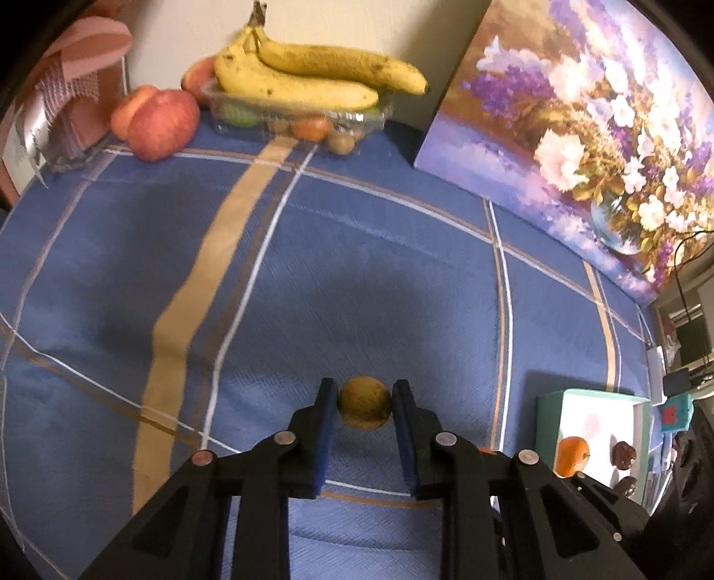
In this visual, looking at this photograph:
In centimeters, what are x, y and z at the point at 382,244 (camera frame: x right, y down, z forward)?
(1.6, -5.2, 20.4)

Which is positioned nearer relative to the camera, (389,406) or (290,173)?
(389,406)

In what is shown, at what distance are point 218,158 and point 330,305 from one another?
0.590 feet

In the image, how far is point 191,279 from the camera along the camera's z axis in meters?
0.156

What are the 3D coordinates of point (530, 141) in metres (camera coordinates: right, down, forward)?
(0.178, -0.180, 0.203)

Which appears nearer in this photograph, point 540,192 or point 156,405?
point 156,405

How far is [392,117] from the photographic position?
0.949 ft

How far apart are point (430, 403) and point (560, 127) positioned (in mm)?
302

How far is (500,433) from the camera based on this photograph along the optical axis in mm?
176

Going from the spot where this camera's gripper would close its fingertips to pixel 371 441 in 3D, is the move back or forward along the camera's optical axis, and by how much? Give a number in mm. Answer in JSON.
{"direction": "forward", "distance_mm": 22}

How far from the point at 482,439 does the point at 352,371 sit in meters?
0.109

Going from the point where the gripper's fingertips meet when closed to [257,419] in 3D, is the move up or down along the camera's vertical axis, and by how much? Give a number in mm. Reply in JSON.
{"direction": "down", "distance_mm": 25}

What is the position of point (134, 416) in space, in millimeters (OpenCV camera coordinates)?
(-137, 63, 115)

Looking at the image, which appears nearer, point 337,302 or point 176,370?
point 176,370

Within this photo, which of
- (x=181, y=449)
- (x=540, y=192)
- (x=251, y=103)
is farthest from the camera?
(x=540, y=192)

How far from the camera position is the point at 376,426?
4.74 inches

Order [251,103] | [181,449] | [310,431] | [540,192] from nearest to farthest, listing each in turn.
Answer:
[310,431]
[181,449]
[251,103]
[540,192]

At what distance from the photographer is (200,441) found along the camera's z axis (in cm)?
12.5

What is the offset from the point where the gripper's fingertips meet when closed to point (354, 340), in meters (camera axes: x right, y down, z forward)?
(-0.004, -0.018, 0.041)

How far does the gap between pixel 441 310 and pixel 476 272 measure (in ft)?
0.188

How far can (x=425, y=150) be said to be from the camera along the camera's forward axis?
23.9 cm

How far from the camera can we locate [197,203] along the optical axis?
17.7 cm

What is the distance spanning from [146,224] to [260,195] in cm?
9.9

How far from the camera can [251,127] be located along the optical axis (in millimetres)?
218

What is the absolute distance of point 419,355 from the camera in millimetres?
179

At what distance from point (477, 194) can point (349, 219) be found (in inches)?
6.58

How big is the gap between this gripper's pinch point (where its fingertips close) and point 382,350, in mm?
47
